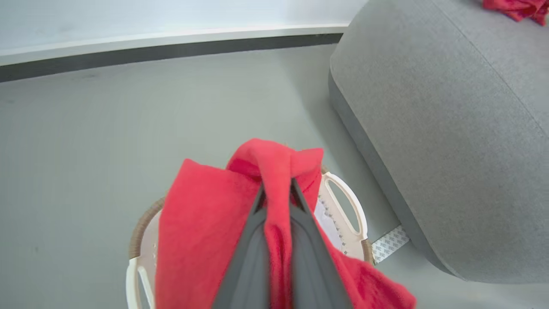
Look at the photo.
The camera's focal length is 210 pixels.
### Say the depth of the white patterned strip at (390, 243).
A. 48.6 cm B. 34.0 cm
A. 48.6 cm

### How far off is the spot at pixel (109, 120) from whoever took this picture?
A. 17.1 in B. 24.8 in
A. 17.1 in

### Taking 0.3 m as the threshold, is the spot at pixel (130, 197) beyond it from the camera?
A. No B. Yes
B. Yes

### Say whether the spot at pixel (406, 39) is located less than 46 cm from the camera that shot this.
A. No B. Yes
B. Yes

